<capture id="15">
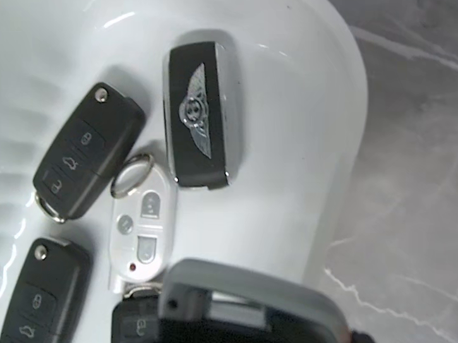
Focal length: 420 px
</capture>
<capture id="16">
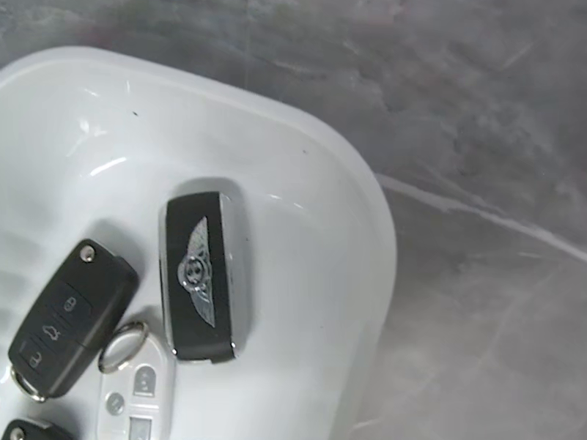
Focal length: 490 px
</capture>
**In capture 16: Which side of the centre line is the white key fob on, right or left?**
left

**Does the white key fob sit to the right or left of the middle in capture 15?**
left

